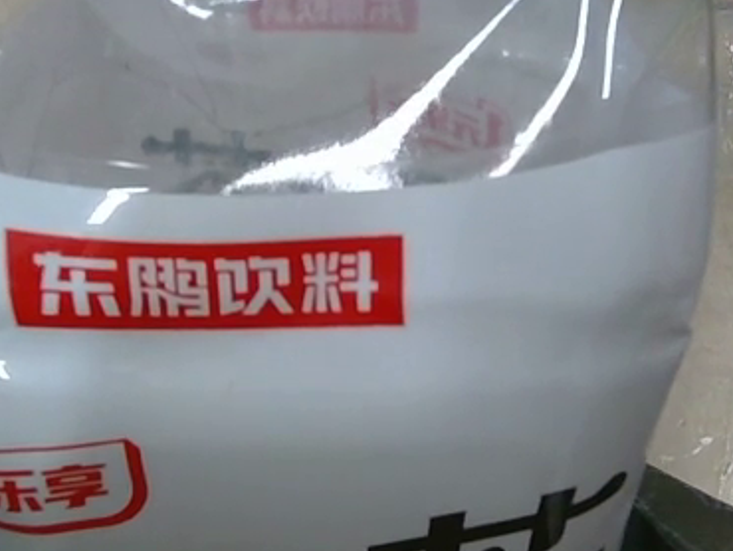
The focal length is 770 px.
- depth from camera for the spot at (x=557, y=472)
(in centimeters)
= 6.0
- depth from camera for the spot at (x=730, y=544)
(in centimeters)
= 7.7
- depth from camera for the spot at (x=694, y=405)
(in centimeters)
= 29.0
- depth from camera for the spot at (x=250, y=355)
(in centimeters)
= 5.4
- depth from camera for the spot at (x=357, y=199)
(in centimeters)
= 5.1
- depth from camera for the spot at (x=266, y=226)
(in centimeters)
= 5.1
